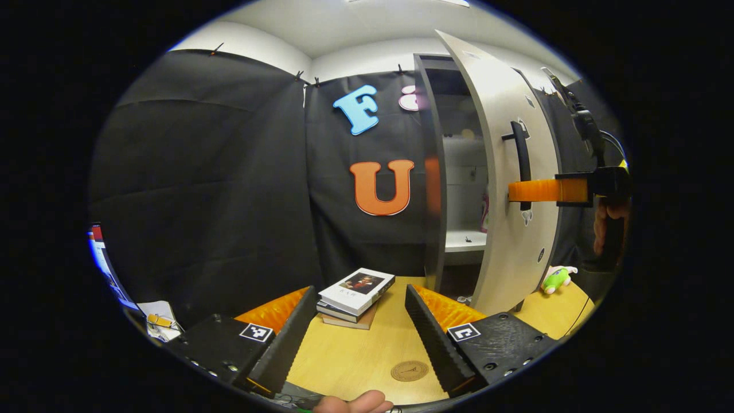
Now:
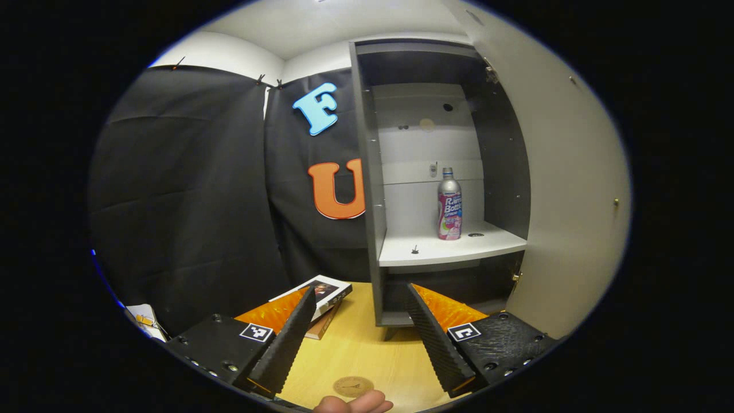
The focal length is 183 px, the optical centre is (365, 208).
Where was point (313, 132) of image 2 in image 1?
[354, 131]
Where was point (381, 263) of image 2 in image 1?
[447, 250]
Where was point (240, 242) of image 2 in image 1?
[280, 236]
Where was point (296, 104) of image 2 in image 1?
[336, 103]
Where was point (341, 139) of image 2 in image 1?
[382, 140]
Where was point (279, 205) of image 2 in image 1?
[319, 200]
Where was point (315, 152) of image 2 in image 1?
[357, 151]
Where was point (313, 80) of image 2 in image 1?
[352, 81]
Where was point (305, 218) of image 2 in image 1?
[344, 213]
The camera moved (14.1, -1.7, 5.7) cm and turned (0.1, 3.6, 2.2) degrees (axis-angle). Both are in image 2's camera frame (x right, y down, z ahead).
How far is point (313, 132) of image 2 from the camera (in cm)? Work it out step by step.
In image 1: (354, 131)
Lens distortion: too large to triangulate
Depth ≈ 87.8 cm
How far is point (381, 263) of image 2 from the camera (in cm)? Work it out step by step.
In image 1: (447, 250)
Lens distortion: too large to triangulate
Depth ≈ 34.6 cm
